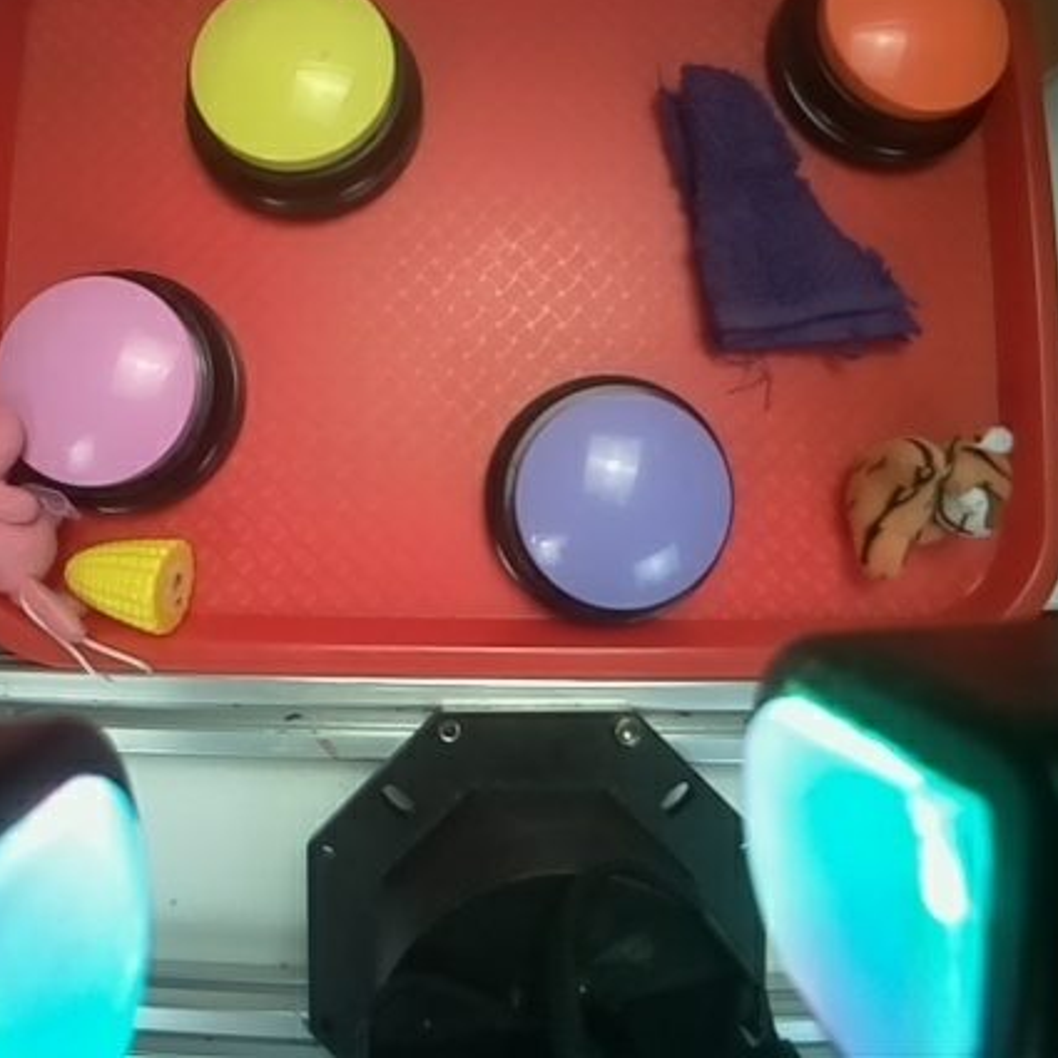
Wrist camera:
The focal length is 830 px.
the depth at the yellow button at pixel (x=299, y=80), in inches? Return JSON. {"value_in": 10.5}
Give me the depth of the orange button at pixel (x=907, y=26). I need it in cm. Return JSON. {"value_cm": 27.0}
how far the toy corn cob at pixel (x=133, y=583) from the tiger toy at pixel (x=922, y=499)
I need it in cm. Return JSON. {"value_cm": 26.0}
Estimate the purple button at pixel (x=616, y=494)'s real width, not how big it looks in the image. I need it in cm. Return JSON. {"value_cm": 7.9}
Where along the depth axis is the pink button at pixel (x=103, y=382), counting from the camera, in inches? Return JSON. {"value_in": 10.4}
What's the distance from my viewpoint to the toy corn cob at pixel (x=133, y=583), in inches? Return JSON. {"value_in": 10.5}
